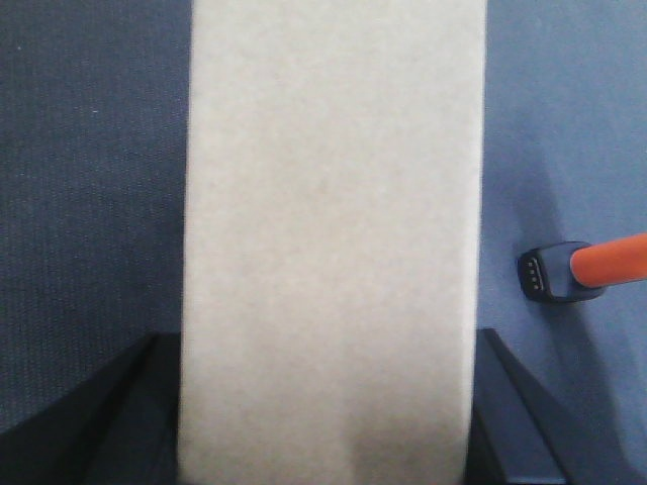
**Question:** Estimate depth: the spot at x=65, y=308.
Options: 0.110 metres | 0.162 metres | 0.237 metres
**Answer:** 0.237 metres

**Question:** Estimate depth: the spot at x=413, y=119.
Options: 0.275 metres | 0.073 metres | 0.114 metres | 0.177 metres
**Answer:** 0.073 metres

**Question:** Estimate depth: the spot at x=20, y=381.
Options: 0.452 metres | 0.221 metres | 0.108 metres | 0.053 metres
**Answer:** 0.221 metres

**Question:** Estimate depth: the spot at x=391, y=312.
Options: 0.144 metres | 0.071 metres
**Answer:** 0.071 metres

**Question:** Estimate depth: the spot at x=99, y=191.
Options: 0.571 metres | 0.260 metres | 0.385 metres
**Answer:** 0.260 metres

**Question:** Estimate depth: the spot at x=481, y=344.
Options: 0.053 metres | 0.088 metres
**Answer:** 0.088 metres

